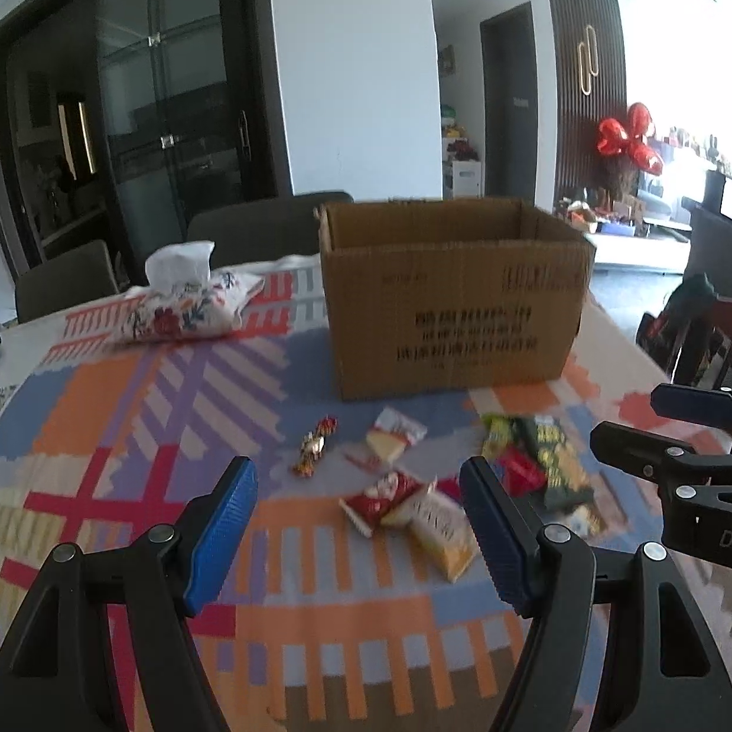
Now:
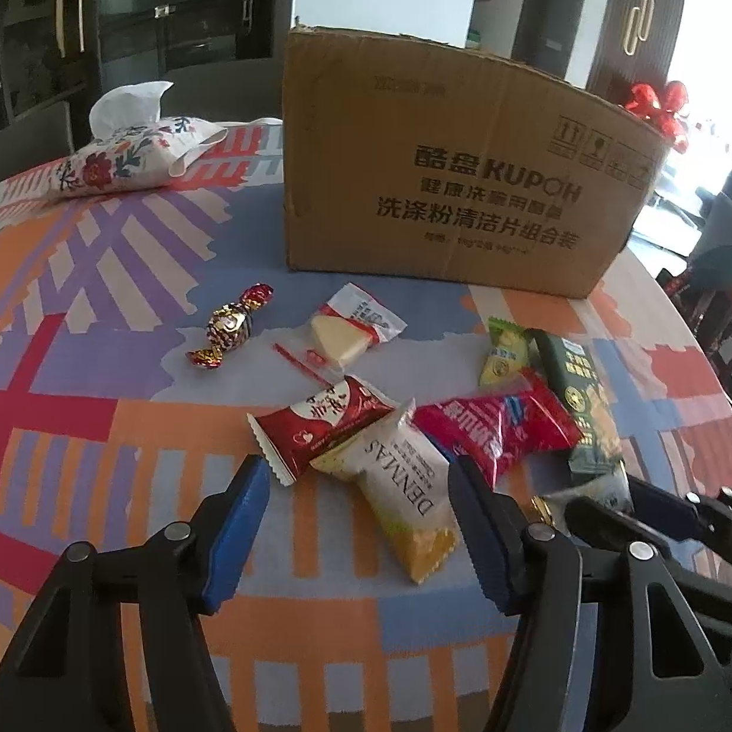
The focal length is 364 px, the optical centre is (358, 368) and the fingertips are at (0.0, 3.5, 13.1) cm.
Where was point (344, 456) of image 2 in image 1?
[399, 514]
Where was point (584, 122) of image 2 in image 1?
[522, 263]
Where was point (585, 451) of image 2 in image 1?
[556, 491]
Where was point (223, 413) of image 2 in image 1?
[320, 502]
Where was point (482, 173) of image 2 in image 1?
[460, 319]
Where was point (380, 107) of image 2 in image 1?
[388, 295]
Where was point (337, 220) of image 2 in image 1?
[372, 367]
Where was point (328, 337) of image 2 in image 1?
[378, 446]
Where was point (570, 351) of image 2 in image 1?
[541, 425]
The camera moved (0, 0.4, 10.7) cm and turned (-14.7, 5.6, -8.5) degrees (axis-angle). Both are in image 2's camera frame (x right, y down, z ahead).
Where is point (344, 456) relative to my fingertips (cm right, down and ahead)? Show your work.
Match in image 1: (399, 514)
Lens distortion: too large to triangulate
Estimated depth ≈ 13.2 cm
Right of the camera = (x − centre x) × depth / focal length = (344 − 358) × 13.2 / 364 = -0.5 cm
Down from the camera = (y − centre y) × depth / focal length = (456 − 368) × 13.2 / 364 = 3.2 cm
From the fingertips = (right, down, depth) − fingertips = (-0.5, 3.2, 13.2) − (0.0, 3.5, 13.1) = (-0.5, -0.3, 0.1) cm
Between the fingers? yes
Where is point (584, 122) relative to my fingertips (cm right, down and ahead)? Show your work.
Match in image 1: (522, 263)
Lens distortion: too large to triangulate
Estimated depth ≈ 12.8 cm
Right of the camera ≈ 11.7 cm
Down from the camera ≈ -12.7 cm
From the fingertips = (right, down, depth) − fingertips = (11.7, -12.7, 12.8) − (0.0, 3.5, 13.1) = (11.7, -16.2, -0.3) cm
Between the fingers? no
